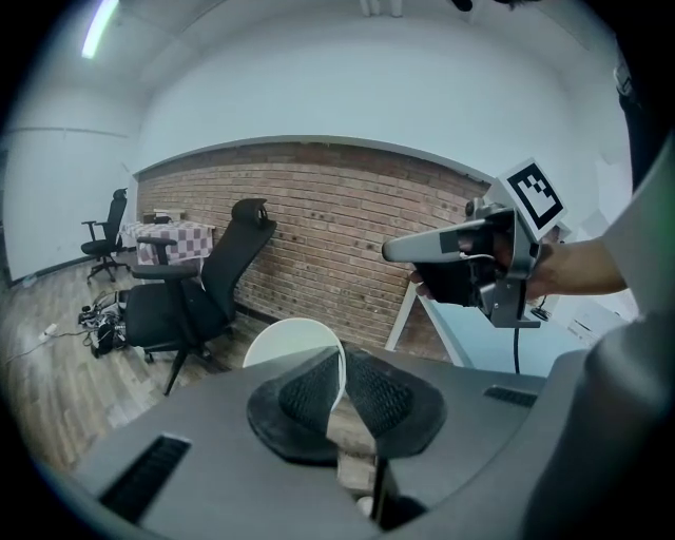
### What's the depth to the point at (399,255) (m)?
0.146m

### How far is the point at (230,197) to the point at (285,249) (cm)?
66.3cm

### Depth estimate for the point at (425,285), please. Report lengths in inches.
6.6in

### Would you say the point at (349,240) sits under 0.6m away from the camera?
Nope

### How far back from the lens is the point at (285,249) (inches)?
43.0in

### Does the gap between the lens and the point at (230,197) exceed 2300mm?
Nope

